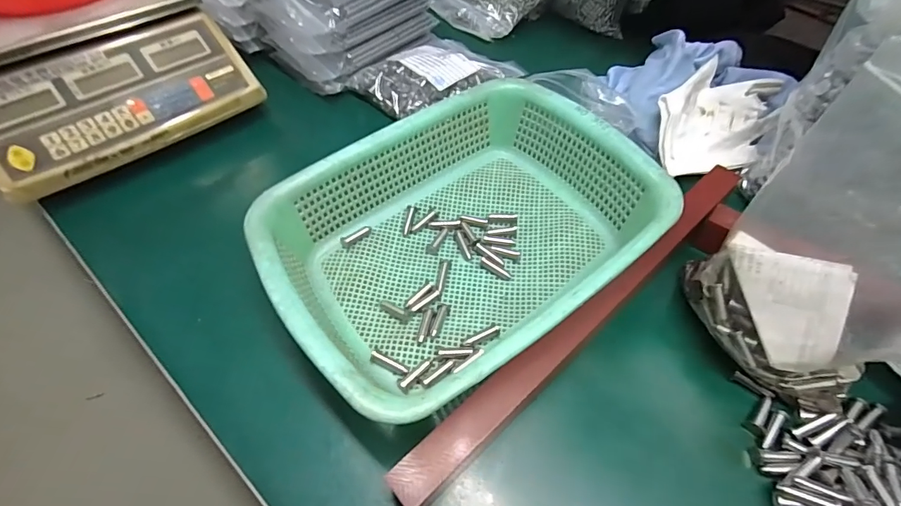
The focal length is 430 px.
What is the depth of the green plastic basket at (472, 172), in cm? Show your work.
Opposite edges: (299, 348), (623, 135)
Actual span ~ 32.3 cm
Span in the image = sqrt((623 - 299)**2 + (348 - 135)**2) = 388 px
Depth = focal length * actual span / span in the image = 430 * 32.3 / 388 = 35.8 cm
